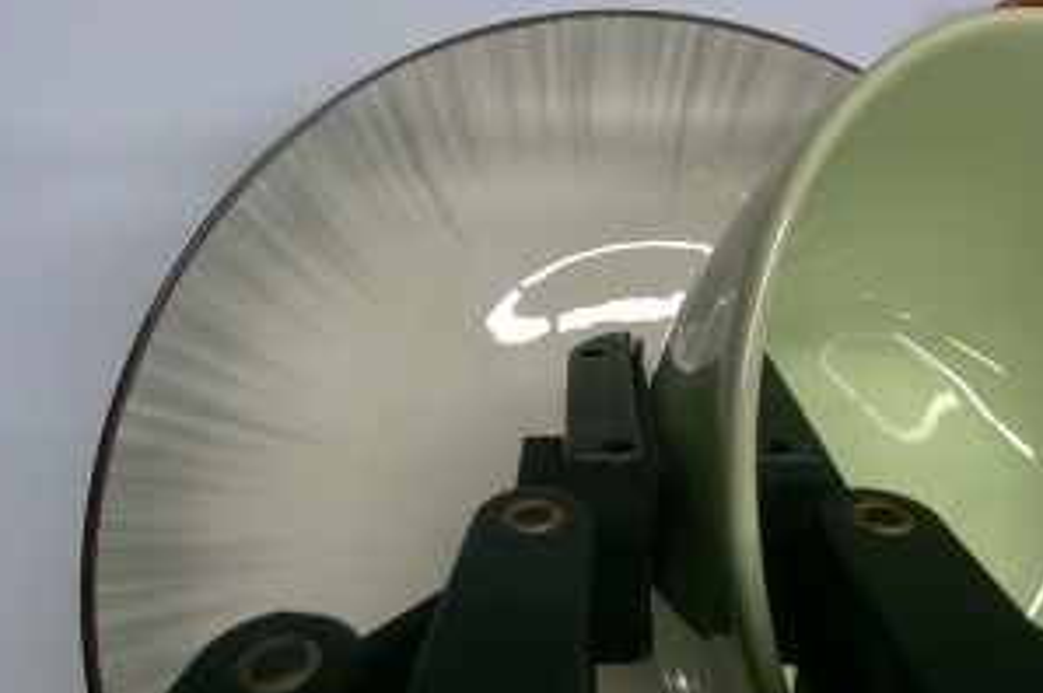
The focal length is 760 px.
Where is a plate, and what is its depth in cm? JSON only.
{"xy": [481, 215], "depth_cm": 14.4}
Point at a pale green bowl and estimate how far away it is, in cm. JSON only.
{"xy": [1023, 271], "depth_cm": 15.3}
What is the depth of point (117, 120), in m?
0.144
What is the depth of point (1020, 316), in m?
0.161
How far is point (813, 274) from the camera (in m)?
0.158
